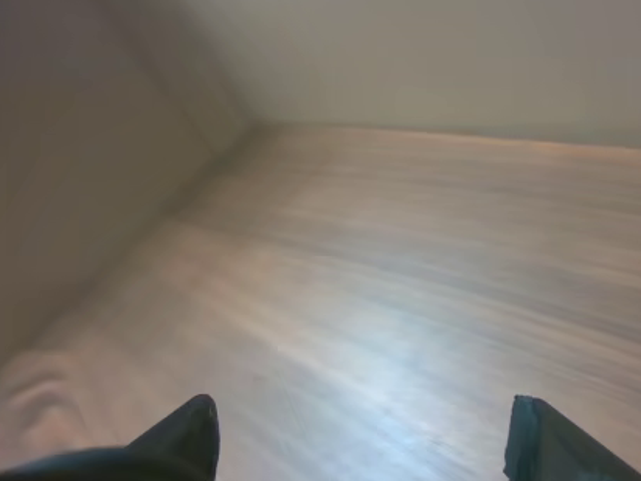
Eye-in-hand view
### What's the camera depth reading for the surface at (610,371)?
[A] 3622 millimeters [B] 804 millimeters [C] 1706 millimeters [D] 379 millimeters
[D] 379 millimeters

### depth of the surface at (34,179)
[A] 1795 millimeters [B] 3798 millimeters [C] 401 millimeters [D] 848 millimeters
[D] 848 millimeters

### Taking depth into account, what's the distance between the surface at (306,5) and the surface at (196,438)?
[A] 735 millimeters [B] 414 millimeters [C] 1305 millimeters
[A] 735 millimeters

